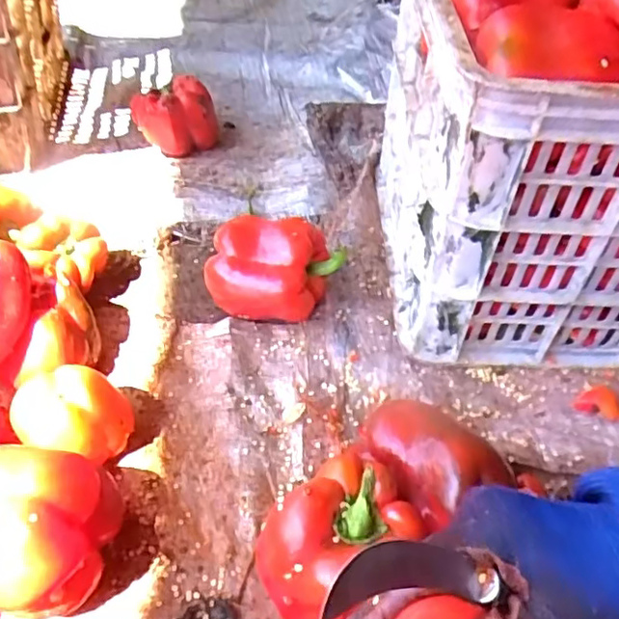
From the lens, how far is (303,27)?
1.124 meters

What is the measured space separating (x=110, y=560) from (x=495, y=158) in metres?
0.400

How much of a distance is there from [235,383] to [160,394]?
68mm

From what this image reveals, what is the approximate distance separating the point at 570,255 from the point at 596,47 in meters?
0.159

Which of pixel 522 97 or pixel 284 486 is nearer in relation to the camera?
pixel 522 97

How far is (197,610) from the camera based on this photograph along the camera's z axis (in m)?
0.423

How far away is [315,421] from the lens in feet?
1.693

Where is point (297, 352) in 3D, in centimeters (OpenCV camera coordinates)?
(-1.2, 4.1, 58.3)

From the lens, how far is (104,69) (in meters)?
0.958

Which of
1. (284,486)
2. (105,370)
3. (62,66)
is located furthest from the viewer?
(62,66)

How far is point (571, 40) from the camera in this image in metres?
0.391

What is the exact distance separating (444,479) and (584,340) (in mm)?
246

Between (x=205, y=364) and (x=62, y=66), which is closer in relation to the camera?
(x=205, y=364)

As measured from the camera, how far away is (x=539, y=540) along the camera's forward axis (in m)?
0.247

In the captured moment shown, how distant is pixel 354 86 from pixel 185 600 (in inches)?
31.79

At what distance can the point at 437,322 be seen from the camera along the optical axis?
0.556 m

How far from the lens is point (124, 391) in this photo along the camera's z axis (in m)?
0.538

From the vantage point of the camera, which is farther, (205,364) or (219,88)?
(219,88)

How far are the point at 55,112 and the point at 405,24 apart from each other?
0.506 m

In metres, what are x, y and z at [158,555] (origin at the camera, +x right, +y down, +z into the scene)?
(-0.111, 0.182, 0.449)

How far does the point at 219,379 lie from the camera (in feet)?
1.830

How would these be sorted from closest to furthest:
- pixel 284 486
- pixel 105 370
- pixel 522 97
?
pixel 522 97, pixel 284 486, pixel 105 370

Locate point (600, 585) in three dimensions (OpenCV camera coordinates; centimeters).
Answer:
(11.4, 10.8, 23.7)
